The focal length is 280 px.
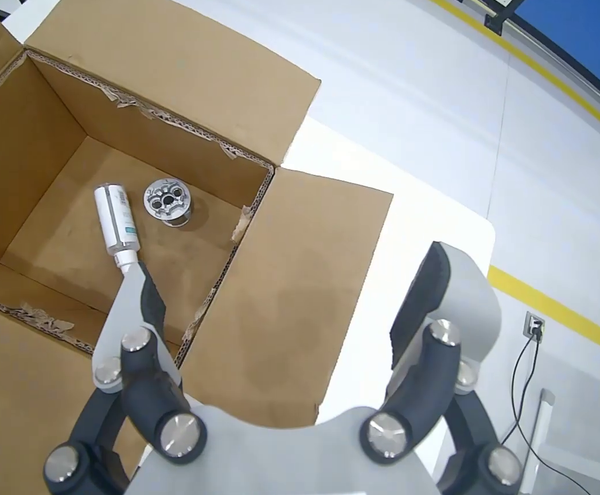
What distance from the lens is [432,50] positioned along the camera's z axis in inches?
59.50

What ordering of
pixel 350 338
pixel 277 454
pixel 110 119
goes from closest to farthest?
pixel 277 454
pixel 110 119
pixel 350 338

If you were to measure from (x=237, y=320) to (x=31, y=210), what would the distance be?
36.0 centimetres

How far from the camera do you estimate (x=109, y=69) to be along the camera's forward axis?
0.879 ft

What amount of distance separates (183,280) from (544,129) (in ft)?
7.197

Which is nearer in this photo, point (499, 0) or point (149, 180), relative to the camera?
point (149, 180)

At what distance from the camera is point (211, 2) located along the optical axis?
1222 mm

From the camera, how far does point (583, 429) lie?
119.4cm

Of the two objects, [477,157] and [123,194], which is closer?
[123,194]

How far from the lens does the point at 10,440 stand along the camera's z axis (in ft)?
0.628

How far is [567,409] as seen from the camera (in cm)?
118.3

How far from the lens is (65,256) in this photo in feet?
1.201

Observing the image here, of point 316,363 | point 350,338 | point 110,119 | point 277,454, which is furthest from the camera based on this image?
point 350,338

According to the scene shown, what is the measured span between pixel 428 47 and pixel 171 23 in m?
1.762

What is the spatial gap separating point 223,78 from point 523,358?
151.3 centimetres

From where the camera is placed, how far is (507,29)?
1.671 meters

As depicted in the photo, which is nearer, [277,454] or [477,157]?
[277,454]

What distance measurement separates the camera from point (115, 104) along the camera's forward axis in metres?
0.292

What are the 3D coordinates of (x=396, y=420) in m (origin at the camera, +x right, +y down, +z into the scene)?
(0.021, 0.039, 0.064)

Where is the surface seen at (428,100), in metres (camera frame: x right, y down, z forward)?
(0.683, -0.773, 1.418)

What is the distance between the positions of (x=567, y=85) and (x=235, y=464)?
9.106 ft

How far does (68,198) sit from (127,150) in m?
0.107

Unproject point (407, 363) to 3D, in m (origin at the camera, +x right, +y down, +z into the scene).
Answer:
(0.030, 0.034, 0.081)
